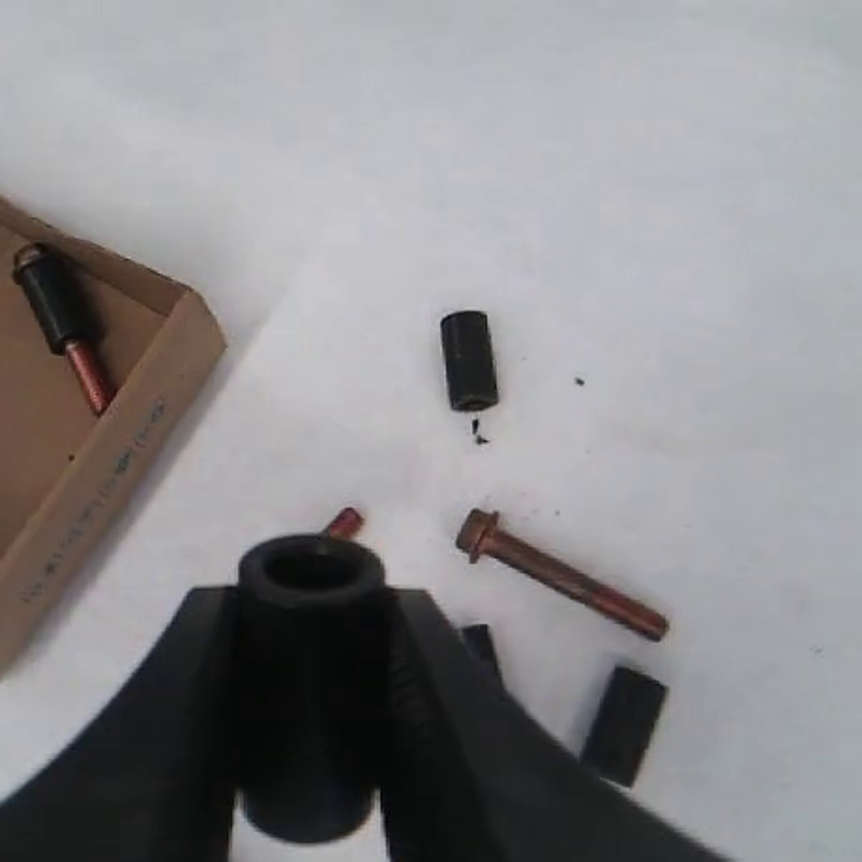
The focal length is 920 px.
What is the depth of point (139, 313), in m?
0.382
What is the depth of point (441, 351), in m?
0.385
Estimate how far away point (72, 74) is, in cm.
45.3
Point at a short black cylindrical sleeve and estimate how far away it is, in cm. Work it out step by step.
Position in the image: (306, 724)
Opposite edges: (306, 844), (313, 535)
Apparent size = sqrt((313 - 306)^2 + (844 - 535)^2) = 309 px
True size ≈ 3.6 cm
Depth = focal length * true size / apparent size = 920 * 3.6 / 309 = 10.7 cm
